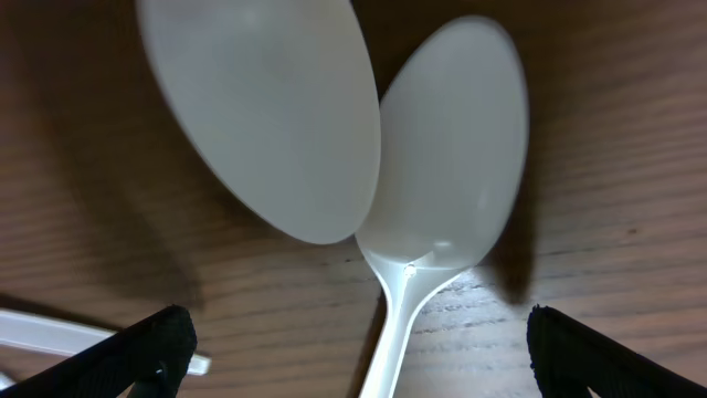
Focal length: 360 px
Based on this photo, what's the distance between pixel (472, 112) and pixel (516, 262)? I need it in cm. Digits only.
4.2
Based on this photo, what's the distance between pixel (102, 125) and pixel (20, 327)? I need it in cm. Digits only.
7.0
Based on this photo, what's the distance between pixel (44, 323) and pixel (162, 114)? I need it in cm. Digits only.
7.4
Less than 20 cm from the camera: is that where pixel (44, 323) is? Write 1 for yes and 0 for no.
1
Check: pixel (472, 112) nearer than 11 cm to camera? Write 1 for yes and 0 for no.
1
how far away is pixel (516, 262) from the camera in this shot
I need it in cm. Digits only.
9.3
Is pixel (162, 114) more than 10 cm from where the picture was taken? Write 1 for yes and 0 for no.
0
